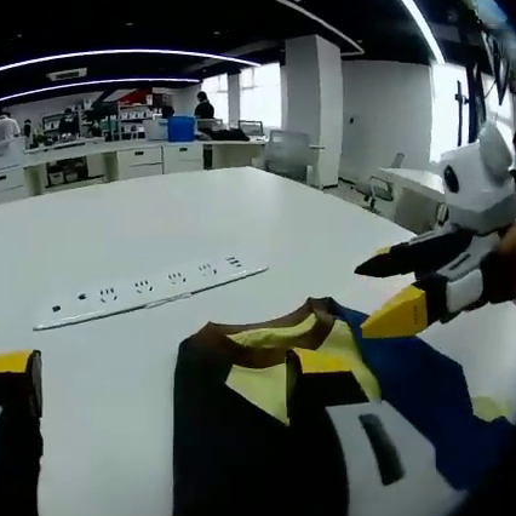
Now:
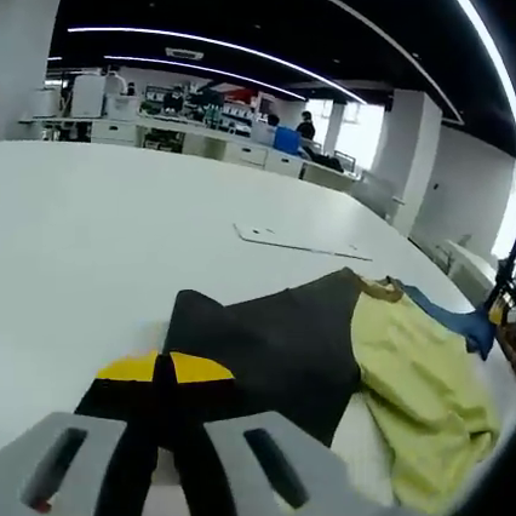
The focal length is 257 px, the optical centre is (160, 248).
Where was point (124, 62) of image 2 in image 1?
[13, 100]
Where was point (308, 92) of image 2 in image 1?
[200, 73]
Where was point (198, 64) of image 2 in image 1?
[84, 80]
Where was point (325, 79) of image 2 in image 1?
[212, 55]
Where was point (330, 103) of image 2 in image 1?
[224, 77]
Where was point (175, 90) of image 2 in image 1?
[66, 113]
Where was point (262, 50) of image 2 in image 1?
[141, 46]
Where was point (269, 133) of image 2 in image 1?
[162, 127]
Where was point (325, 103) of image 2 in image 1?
[219, 78]
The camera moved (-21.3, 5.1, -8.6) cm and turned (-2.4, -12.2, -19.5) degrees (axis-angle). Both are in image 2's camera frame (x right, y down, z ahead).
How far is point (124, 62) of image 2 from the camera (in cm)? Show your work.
Same point in image 1: (13, 100)
Lens distortion: too large to triangulate
Depth by eye ≈ 474.0 cm
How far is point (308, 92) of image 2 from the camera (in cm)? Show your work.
Same point in image 1: (200, 73)
Lens distortion: too large to triangulate
Depth by eye ≈ 471.0 cm
